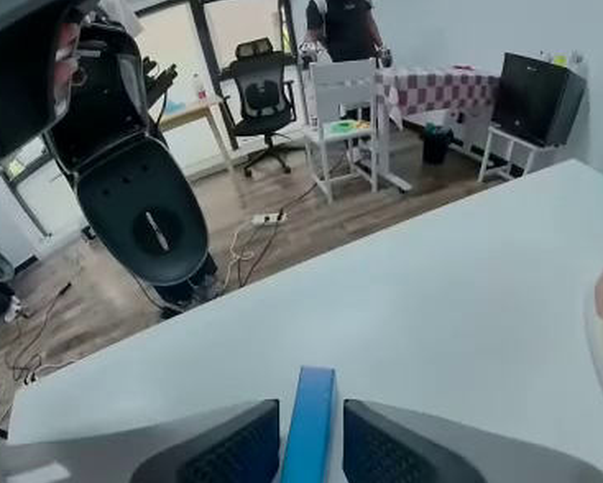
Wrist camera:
Prompt: please estimate depth for the spot at (482, 107)
Give it in meters.
Response: 1.71 meters

Prompt: How far does the camera sit from the spot at (505, 176)? Give it in meters.
Response: 1.62 meters

Prompt: Would the spot at (378, 294) be more than 0.1 meters from the camera in this shot?
Response: yes

Prompt: What's the distance from my viewpoint to the spot at (365, 191)? Give it in meters.
Response: 1.79 meters

Prompt: checking depth order, the spot at (400, 196) or the spot at (240, 337) nearer the camera?
Response: the spot at (240, 337)

Prompt: I'd like the distance from the camera to the spot at (286, 179). Give it in meters.
Response: 2.15 meters

Prompt: Estimate the true distance between the spot at (400, 196) and the spot at (240, 337). Give it in meters.
Response: 1.72 meters

